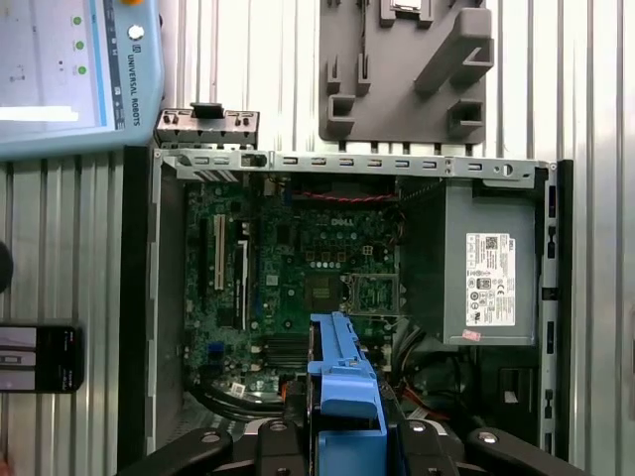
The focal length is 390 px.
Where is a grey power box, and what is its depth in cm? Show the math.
Location: (492, 268)
Opposite edges: (469, 181), (469, 344)
Span in the image = 344 - 181 = 163 px
Real span ≈ 13.6 cm
Depth = focal length · real span / span in the image = 390 · 13.6 / 163 = 32.5 cm
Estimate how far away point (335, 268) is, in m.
0.462
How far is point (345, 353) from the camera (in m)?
0.166
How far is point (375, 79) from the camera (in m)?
0.475
